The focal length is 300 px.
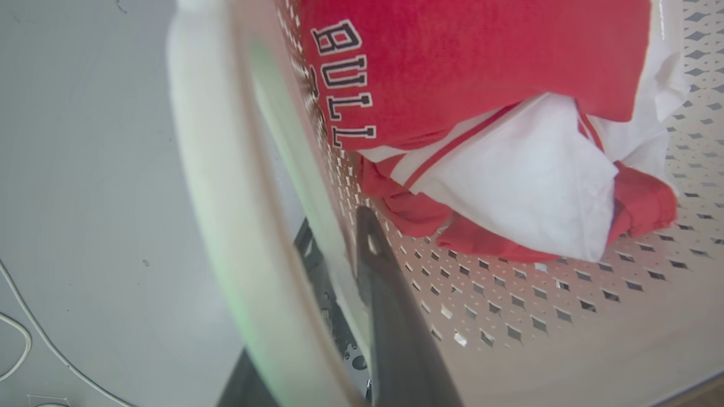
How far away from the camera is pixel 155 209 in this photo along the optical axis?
429mm

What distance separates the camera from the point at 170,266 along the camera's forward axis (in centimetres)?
45.3

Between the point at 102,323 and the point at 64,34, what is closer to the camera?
the point at 64,34

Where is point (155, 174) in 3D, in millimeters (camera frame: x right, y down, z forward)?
(-295, -41, 414)

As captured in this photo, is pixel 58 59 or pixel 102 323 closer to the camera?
pixel 58 59

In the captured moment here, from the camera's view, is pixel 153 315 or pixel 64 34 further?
pixel 153 315

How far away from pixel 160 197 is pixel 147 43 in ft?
0.693

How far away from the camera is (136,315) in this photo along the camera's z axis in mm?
473

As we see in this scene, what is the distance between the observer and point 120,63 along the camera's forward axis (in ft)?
1.233

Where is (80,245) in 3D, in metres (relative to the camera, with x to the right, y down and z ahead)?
(-0.439, 0.066, 0.438)

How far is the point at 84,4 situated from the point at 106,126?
167 millimetres

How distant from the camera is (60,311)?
0.459m

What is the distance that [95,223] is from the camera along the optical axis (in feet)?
1.419

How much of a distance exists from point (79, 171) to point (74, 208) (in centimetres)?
5.9

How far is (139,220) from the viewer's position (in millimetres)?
433

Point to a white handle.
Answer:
(214, 169)

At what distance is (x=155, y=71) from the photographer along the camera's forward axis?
1.240 feet

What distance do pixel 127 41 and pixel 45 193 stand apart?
0.867ft
